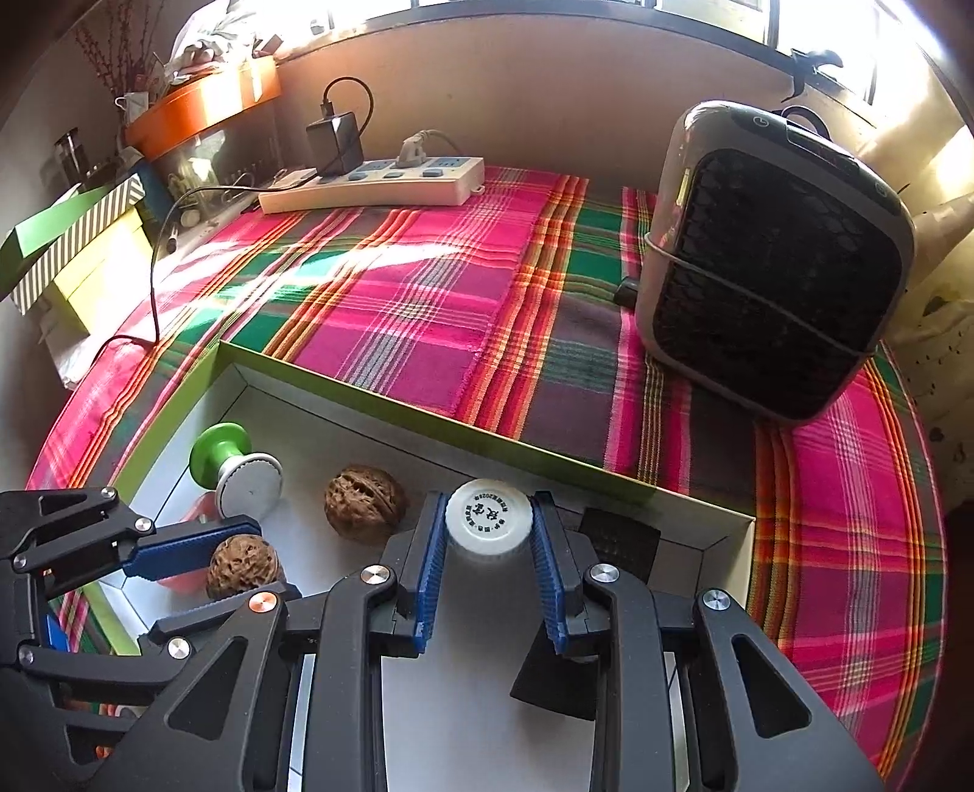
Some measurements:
The horizontal direction the grey heater @ (x=773, y=261) must move in the image to reach the power strip @ (x=378, y=183) is left.
The horizontal direction the grey heater @ (x=773, y=261) must move in the image to reach the white cap @ (x=489, y=518) is left.
In this shot, the vertical image direction of the white cap @ (x=489, y=518) with respect to the grey heater @ (x=773, y=261) is down.
